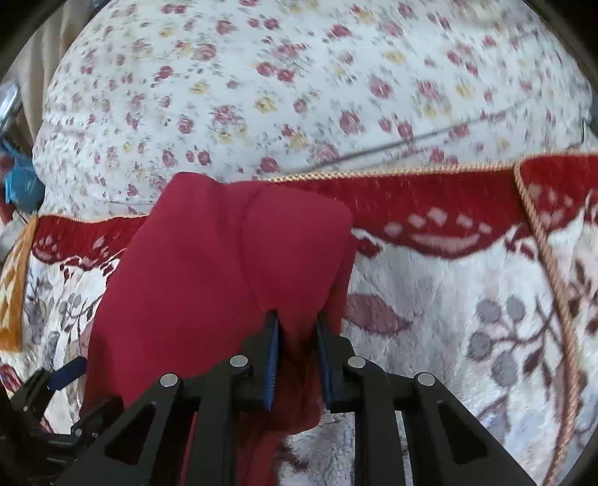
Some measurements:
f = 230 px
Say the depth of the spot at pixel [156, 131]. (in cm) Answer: 26.4 cm
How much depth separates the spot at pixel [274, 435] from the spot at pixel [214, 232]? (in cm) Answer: 6.1 cm
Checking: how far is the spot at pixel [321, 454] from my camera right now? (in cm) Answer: 9.7 cm
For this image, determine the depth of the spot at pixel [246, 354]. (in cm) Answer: 8.1 cm
